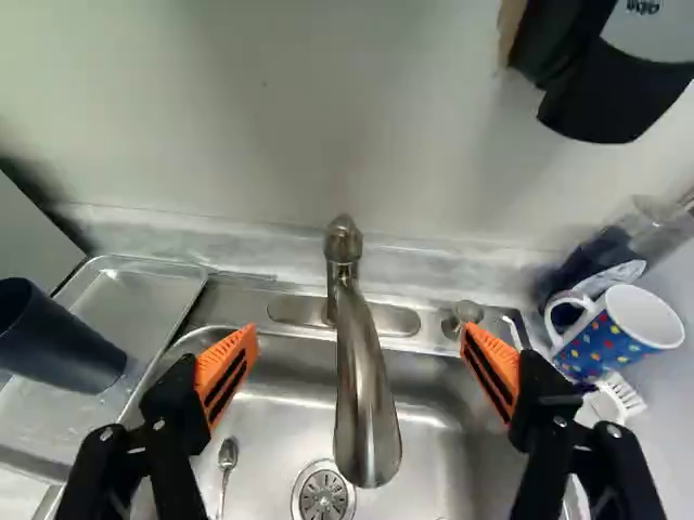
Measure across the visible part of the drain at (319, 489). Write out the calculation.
Real size ≈ 11.0 cm
Opposite edges: (293, 489), (354, 489)
Size in pixels = 354 − 293 = 61 px
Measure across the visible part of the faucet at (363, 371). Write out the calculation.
Real size ≈ 23.8 cm
Opposite edges: (354, 222), (370, 487)
Size in pixels = √((370 − 354)² + (487 − 222)²) = 265 px
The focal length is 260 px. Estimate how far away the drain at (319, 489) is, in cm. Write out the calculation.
Depth = focal length × real size ÷ size in pixels = 260 × 11.0 ÷ 61 = 46.9 cm
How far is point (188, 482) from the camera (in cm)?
8.5
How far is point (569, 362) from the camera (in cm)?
37.6
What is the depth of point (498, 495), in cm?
37.2
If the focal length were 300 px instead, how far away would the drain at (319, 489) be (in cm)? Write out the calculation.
Depth = focal length × real size ÷ size in pixels = 300 × 11.0 ÷ 61 = 54.1 cm
